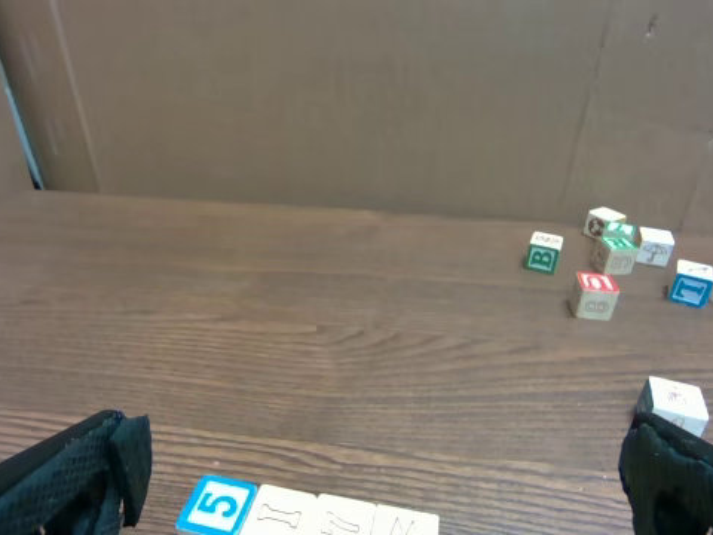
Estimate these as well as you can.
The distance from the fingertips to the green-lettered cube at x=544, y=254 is 438 mm.
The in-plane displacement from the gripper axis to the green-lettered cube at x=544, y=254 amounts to 181 mm to the right and 131 mm down.
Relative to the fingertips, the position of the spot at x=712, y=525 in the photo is lower.
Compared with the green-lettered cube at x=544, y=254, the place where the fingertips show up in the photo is lower.
